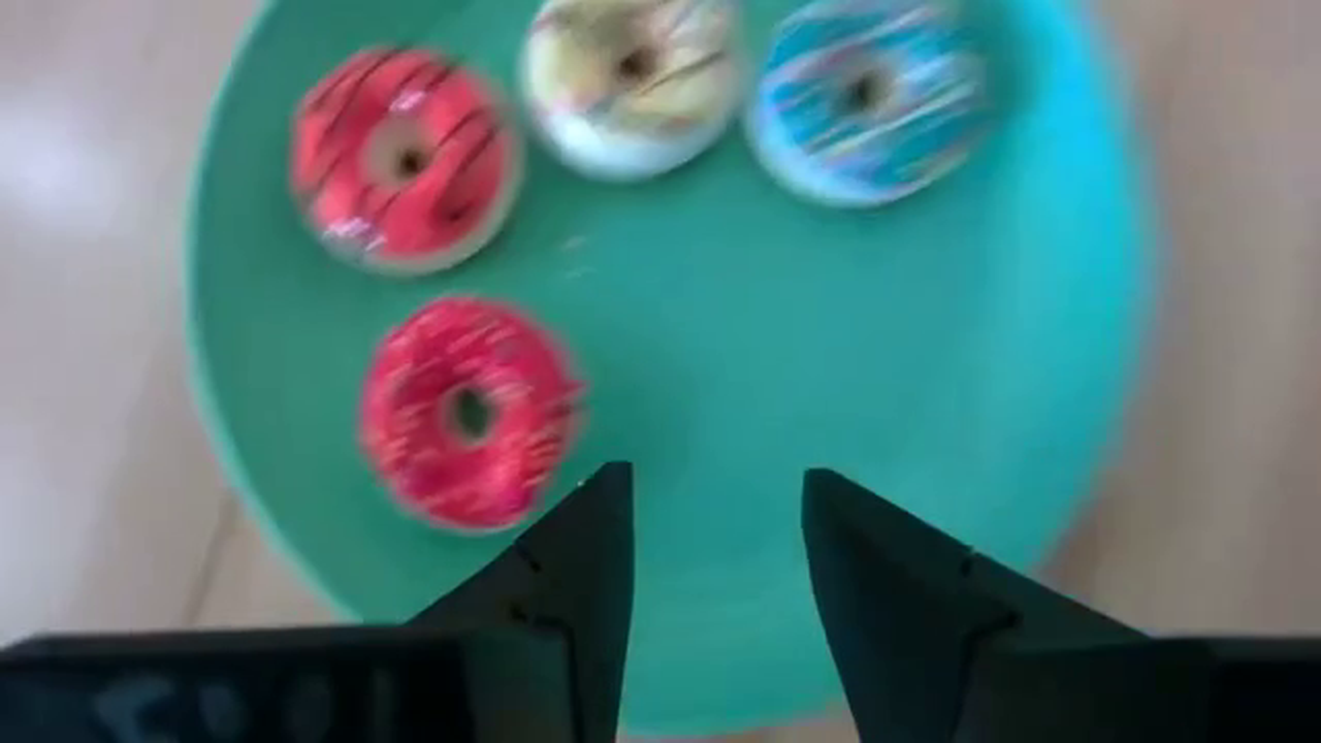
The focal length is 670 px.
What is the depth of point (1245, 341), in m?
0.15
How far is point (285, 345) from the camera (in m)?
0.14
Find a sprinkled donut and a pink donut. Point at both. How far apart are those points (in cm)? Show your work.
Sprinkled donut: at (405, 143), depth ≈ 14.3 cm
Pink donut: at (465, 358), depth ≈ 13.7 cm
Difference across the image ≈ 4.9 cm
Depth difference = 14.3 − 13.7 = 0.6 cm
Straight-line distance = √(difference across the image² + depth difference²) = √(4.9² + 0.6²) = 4.9 cm
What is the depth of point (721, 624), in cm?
13.8
